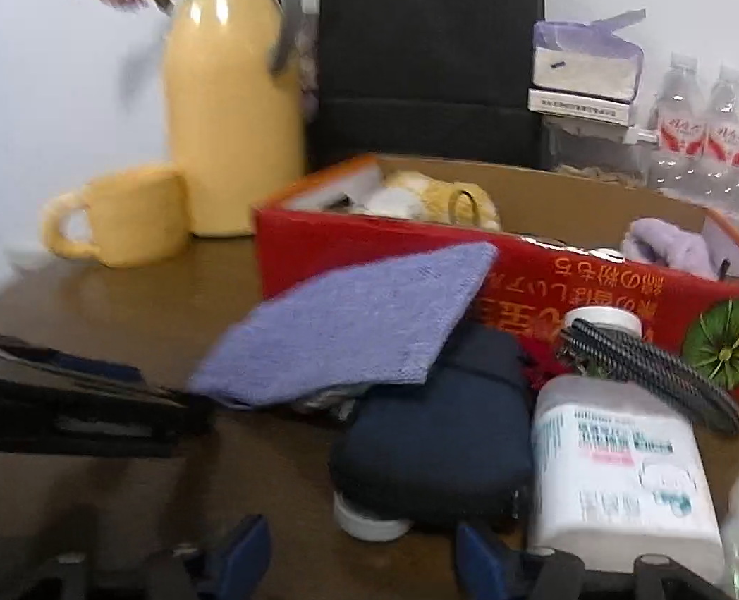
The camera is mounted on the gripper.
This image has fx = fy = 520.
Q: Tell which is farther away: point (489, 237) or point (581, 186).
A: Point (581, 186).
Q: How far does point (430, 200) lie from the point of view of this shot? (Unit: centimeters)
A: 44.3 centimeters.
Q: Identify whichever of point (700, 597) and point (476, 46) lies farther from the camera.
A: Point (476, 46).
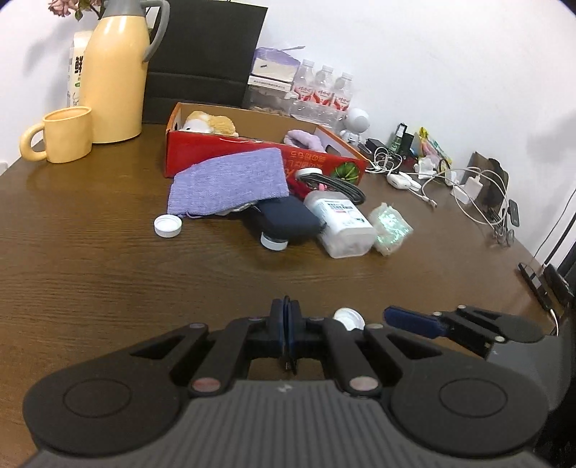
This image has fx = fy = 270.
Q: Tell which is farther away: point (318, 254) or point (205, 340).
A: Point (318, 254).
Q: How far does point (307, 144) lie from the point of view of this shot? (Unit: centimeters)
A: 52.8 centimeters.
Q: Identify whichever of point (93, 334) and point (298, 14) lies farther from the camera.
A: Point (298, 14).
